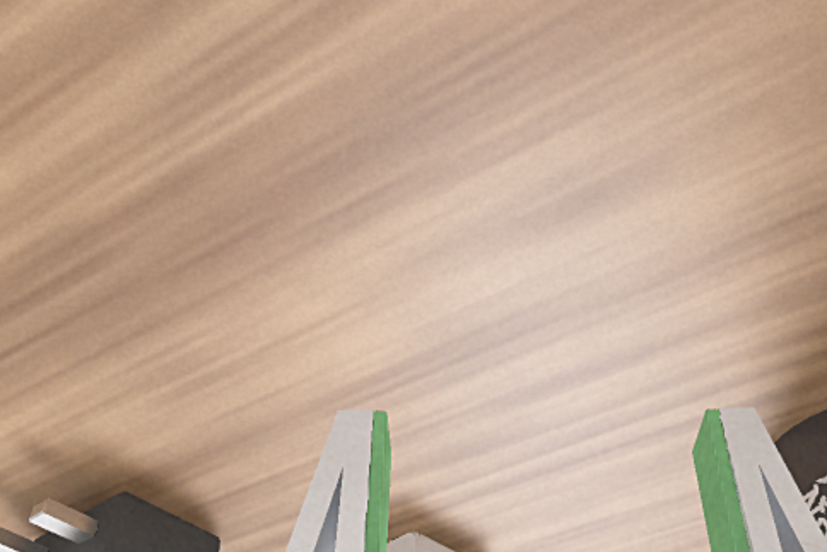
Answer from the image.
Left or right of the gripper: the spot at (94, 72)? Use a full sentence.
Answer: With the gripper as reference, the spot at (94, 72) sits to the left.
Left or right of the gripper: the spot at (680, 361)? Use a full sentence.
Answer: With the gripper as reference, the spot at (680, 361) sits to the right.
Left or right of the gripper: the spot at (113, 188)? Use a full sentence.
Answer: With the gripper as reference, the spot at (113, 188) sits to the left.
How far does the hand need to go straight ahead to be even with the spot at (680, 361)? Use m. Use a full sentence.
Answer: Counting only the direction the gripper points, the spot at (680, 361) is ahead of the jaw tips by 0.059 m.
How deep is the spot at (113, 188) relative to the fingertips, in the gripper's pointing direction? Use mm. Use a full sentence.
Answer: Measured along the approach axis, the fingertips are short of the spot at (113, 188) by 62 mm.
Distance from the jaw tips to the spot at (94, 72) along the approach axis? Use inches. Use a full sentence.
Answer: Along the tool axis, the spot at (94, 72) sits beyond the tool tip by 2.5 in.
